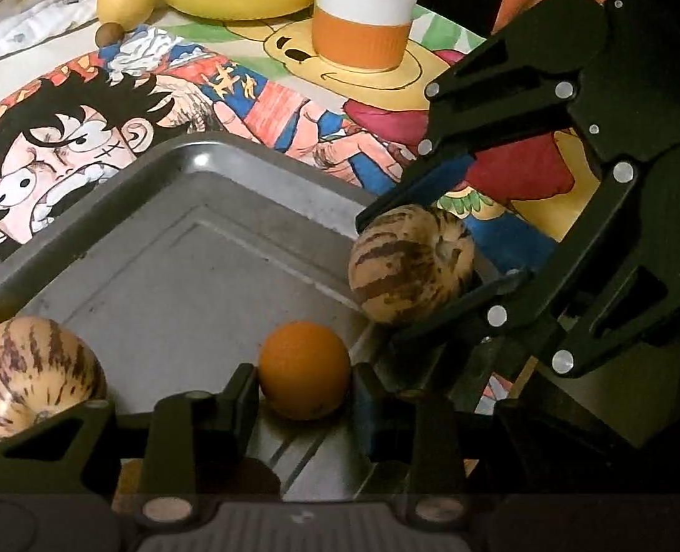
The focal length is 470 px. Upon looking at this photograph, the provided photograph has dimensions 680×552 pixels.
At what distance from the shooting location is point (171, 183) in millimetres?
238

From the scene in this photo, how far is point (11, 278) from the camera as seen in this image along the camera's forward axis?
175 mm

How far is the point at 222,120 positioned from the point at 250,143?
4.2 cm

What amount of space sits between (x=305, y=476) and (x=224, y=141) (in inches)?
7.13

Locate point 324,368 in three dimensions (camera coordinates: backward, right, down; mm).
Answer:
(-157, -5, 32)

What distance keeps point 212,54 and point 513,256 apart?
24.4 centimetres

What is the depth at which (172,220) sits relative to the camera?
0.733 feet

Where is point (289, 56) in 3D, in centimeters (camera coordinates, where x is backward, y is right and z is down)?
(-34.7, -3.9, -17.9)

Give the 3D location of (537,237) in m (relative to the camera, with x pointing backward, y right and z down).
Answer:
(-0.226, 0.103, -0.019)

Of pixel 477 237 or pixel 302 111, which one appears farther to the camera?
pixel 302 111

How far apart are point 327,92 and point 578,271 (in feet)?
0.755

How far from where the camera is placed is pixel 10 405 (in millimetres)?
113

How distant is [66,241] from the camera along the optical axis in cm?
19.6

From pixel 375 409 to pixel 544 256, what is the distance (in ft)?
0.482

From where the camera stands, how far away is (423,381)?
0.619ft

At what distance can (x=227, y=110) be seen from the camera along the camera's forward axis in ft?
0.900

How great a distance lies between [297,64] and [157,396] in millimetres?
277

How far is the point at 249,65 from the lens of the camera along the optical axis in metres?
0.315

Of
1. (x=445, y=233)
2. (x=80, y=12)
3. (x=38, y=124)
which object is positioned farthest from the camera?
(x=80, y=12)

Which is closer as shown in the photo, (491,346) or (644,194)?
(644,194)

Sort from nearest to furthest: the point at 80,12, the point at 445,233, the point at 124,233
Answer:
the point at 445,233 → the point at 124,233 → the point at 80,12

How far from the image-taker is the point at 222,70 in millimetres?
288
